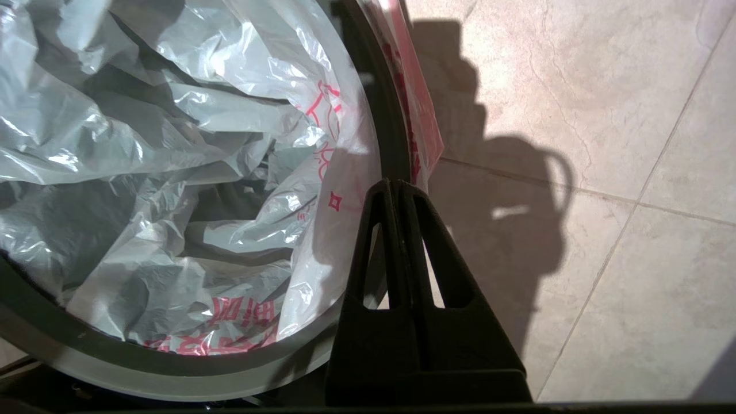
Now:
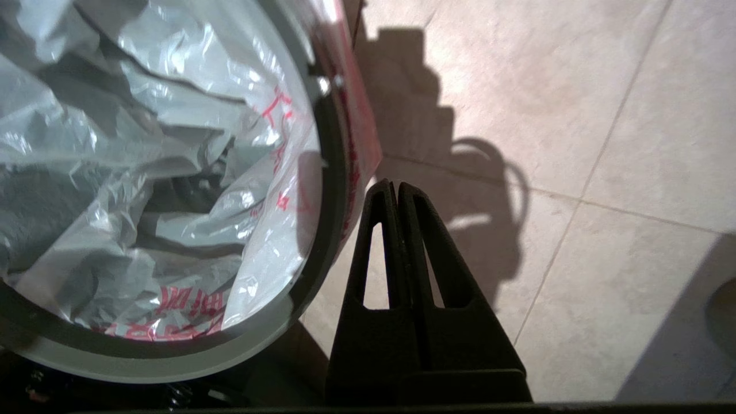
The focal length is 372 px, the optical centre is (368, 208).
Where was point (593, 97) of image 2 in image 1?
[655, 89]
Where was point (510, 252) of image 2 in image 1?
[557, 258]
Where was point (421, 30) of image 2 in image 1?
[460, 22]
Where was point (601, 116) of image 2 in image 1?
[664, 110]
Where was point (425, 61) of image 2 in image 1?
[464, 55]
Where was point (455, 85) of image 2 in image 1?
[498, 80]
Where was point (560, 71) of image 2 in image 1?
[617, 61]
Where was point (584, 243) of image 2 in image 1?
[641, 249]
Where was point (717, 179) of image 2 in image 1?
out of view
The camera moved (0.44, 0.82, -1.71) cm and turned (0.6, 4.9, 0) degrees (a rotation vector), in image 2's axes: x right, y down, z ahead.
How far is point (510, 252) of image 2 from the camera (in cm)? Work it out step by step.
In image 1: (557, 258)
Lens distortion: small
Corrected for the turn = (557, 258) rotated by (-0.6, -4.9, 0) degrees = (519, 260)
Disparity in x = 519 - 510 = 9 px, too small to triangulate
Depth ≈ 47.5 cm
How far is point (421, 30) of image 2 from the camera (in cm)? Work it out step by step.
In image 1: (460, 22)
Lens distortion: small
Corrected for the turn = (460, 22) rotated by (-0.6, -4.9, 0) degrees = (426, 30)
Disparity in x = 426 - 421 = 5 px, too small to triangulate
Depth ≈ 38.7 cm
